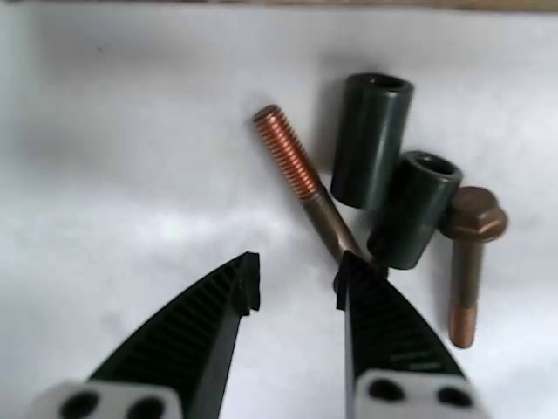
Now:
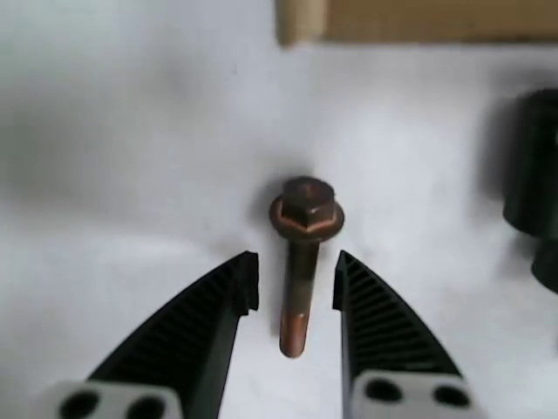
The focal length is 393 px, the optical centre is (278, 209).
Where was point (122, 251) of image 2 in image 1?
[27, 217]
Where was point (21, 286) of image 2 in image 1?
out of view
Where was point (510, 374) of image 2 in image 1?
hidden
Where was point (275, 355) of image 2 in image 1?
hidden
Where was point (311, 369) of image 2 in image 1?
hidden
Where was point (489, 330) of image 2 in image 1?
hidden
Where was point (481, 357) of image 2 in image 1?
hidden
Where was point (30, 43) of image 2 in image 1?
out of view
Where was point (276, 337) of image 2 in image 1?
hidden
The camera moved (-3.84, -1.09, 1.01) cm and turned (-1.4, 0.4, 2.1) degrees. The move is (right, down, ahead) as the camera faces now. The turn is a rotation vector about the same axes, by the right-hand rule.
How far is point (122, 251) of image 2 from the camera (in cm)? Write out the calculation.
In image 1: (27, 217)
Lens distortion: small
Without the rotation = (27, 217) rotated by (1.4, -0.4, -2.1) degrees = (24, 217)
Parallax in x = 24 − 122 = -98 px
Pixels from centre = 24 − 278 = -254 px
Depth = (focal length × move right − pixels from centre × move ahead) / parallax = (393 × (-3.84) − (-254) × 1.01) / (-98) = (-1509.12 − (-256.54)) / (-98) = -1252.58 / (-98) = 12.8 cm
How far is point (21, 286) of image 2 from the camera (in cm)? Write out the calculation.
In image 1: out of view, so can't triangulate
Depth by eye ≈ 13.8 cm
